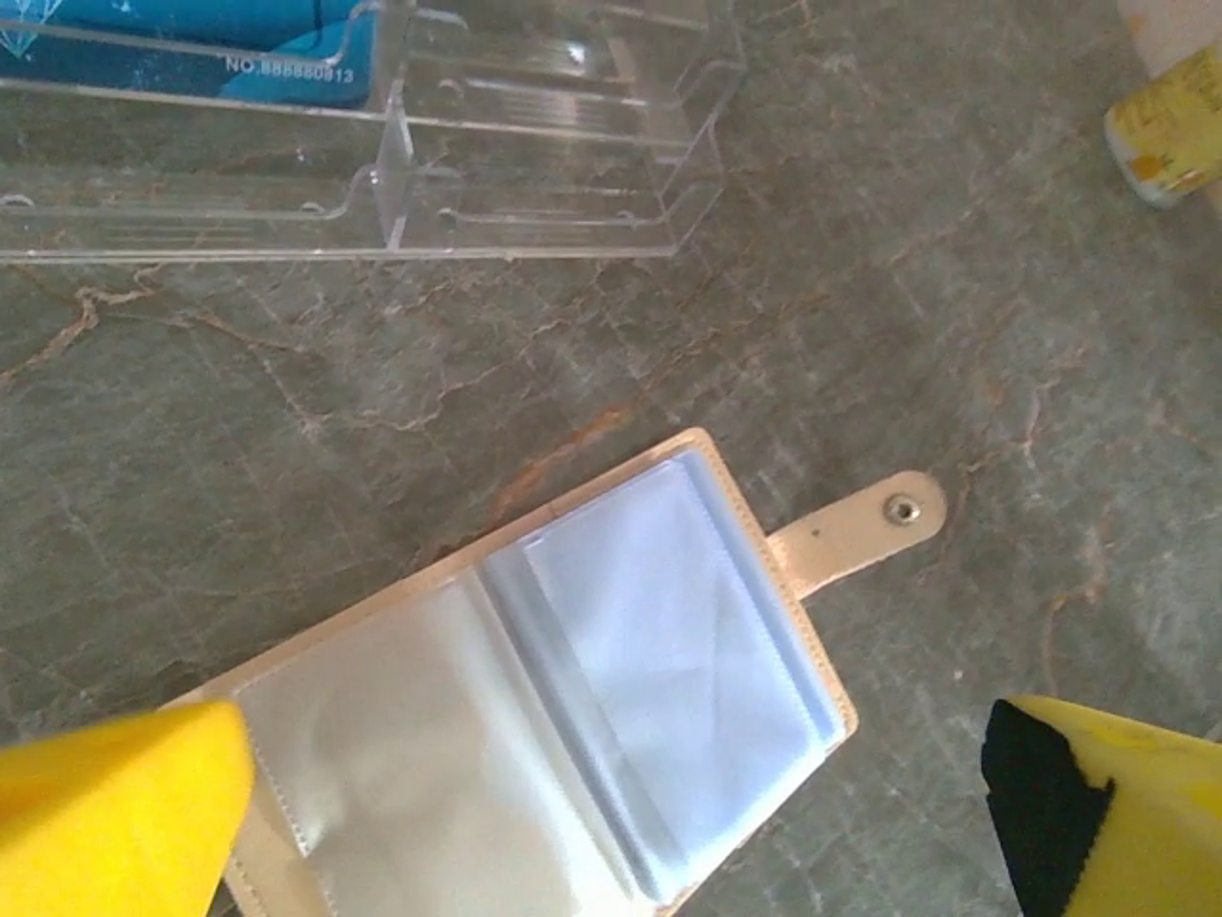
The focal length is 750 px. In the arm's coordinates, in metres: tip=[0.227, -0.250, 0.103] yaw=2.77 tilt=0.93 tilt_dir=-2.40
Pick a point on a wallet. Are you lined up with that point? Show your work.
Wallet: pixel (554, 725)
Spot straight below the gripper: (414, 739)
Gap right in the image ~ 0.034 m
Gap up in the image ~ 0.004 m
Image right, in the arm's axes = (cos(yaw), sin(yaw)) = (cos(2.77), sin(2.77)) = (-0.932, 0.363)
Image up, in the arm's axes = (-sin(yaw), cos(yaw)) = (-0.363, -0.932)
Move = gap right * image right + gap up * image up = 0.034 * (-0.932, 0.363) + 0.004 * (-0.363, -0.932) = (-0.033, 0.009) m
Target = tip + move = (0.227, -0.250) + (-0.033, 0.009) = (0.194, -0.241) m
Length of the move = sqrt((-0.033)**2 + 0.009**2) = 0.034 m
Lined up (within 0.02 m)? 0.034 >= 0.02, so no
